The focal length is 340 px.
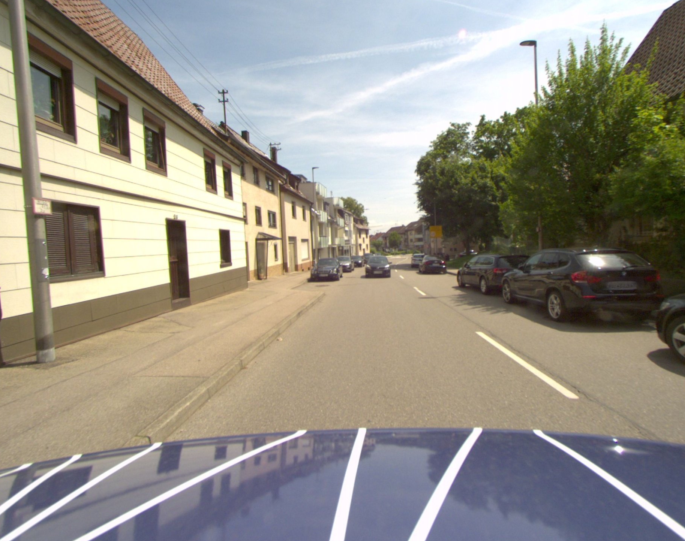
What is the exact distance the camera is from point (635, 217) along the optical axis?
25.7 feet

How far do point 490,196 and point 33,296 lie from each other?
31857 millimetres

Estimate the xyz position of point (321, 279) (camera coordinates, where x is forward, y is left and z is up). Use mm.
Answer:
(20215, 1131, -496)

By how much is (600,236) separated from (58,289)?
14712mm

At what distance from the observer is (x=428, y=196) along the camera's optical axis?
37.1 m

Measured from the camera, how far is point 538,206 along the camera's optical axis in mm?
12151

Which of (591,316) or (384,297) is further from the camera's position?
(384,297)

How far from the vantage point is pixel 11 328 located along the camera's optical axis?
483 cm

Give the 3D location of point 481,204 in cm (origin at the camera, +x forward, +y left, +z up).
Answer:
(2978, -1264, 595)

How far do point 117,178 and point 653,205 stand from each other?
37.6 ft

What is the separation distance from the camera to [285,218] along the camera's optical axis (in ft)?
84.3

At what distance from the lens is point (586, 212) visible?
9.92m

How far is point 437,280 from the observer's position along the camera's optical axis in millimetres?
21139

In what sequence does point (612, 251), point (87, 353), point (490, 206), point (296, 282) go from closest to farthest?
point (87, 353) < point (612, 251) < point (296, 282) < point (490, 206)

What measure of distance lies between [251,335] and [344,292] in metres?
8.47

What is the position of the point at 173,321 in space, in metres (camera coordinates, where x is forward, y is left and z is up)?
(8.19, 3.87, -1.15)

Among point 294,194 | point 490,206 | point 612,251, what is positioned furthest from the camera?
point 490,206

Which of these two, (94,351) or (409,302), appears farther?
(409,302)

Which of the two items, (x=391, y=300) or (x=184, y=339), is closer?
(x=184, y=339)

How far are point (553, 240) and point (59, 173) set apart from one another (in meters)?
14.7

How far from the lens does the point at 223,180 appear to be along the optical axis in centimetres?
1315

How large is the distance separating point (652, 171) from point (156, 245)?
1145cm

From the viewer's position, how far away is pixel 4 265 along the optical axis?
4740mm
